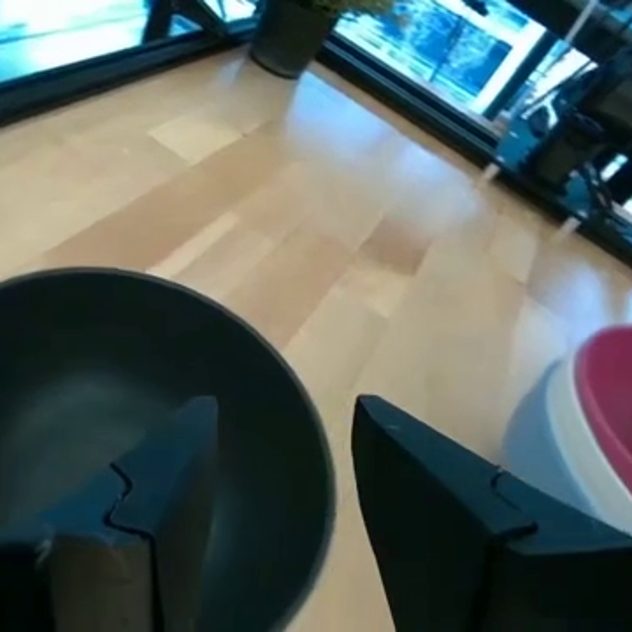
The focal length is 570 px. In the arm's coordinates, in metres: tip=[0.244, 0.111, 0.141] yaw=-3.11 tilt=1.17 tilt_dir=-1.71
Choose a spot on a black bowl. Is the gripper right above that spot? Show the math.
Black bowl: at (64, 360)
Going straight down, the gripper lands: below the image
Offset right in the image ≈ -0.043 m
Offset up in the image ≈ 0.093 m
Image right, in the arm's axes = (cos(yaw), sin(yaw)) = (cos(-3.11), sin(-3.11)) = (-1.000, -0.032)
Image up, in the arm's axes = (-sin(yaw), cos(yaw)) = (0.032, -1.000)
Move = offset right * image right + offset up * image up = -0.043 * (-1.000, -0.032) + 0.093 * (0.032, -1.000) = (0.046, -0.092) m
New position = tip + move = (0.244, 0.111) + (0.046, -0.092) = (0.290, 0.019) m
Distance to move = sqrt(0.046^2 + (-0.092)^2) = 0.103 m
Lined up (within 0.02 m)? 0.103 >= 0.02, so no
